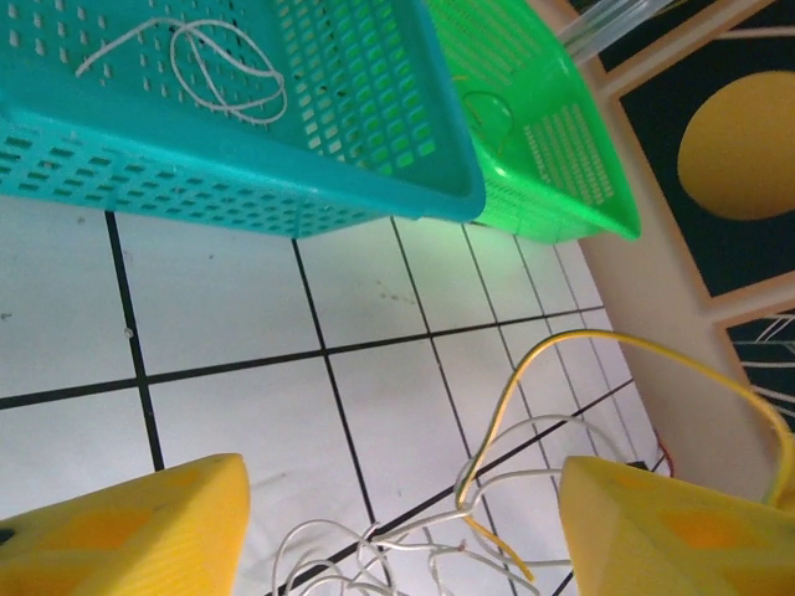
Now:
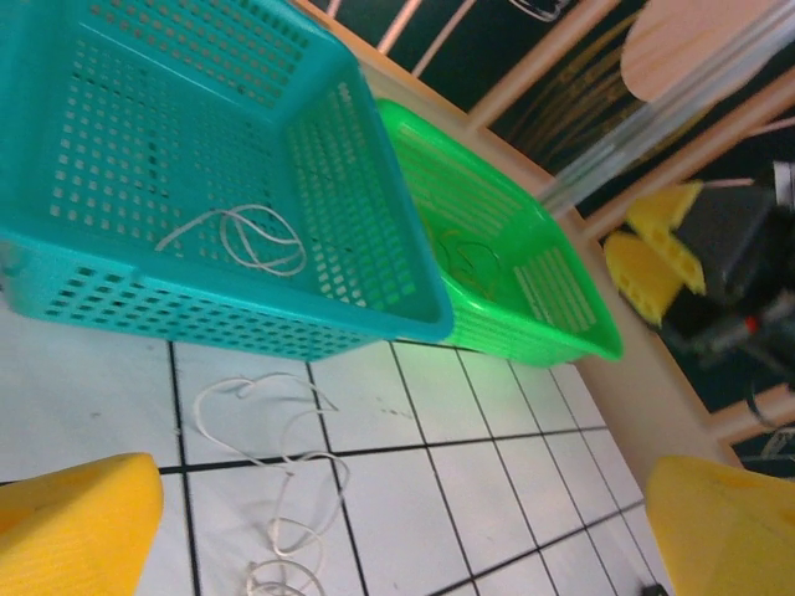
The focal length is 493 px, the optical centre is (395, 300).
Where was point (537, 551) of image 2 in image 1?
[536, 440]
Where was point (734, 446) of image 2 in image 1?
[730, 329]
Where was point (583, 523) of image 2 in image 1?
[578, 407]
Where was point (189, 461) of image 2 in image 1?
[148, 370]
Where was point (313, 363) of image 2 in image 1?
[301, 240]
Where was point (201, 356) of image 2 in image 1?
[153, 232]
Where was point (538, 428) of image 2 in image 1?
[541, 311]
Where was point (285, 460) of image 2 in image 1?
[270, 361]
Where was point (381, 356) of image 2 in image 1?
[381, 232]
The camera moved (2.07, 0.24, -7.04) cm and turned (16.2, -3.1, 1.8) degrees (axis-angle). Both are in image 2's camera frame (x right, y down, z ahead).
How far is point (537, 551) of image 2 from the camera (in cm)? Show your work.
Match in image 1: (536, 440)
Lens distortion: small
Corrected for the turn = (536, 440) rotated by (-16.2, 3.1, -1.8) degrees = (594, 607)
Disparity in x = 594 - 537 = 57 px
Pixels from centre = 594 - 395 = 199 px
Depth = (focal length · move right - pixels from centre · move ahead) / disparity = (493 · 2.07 - 199 · (-7.04)) / 57 = (1020.51 - (-1400.96)) / 57 = 2421.47 / 57 = 42.5 cm
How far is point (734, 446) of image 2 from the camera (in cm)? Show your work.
Match in image 1: (730, 329)
Lens distortion: small
Corrected for the turn = (730, 329) rotated by (-16.2, 3.1, -1.8) degrees = (795, 467)
Disparity in x = 795 - 734 = 61 px
Pixels from centre = 795 - 395 = 400 px
Depth = (focal length · move right - pixels from centre · move ahead) / disparity = (493 · 2.07 - 400 · (-7.04)) / 61 = (1020.51 - (-2816)) / 61 = 3836.51 / 61 = 62.9 cm
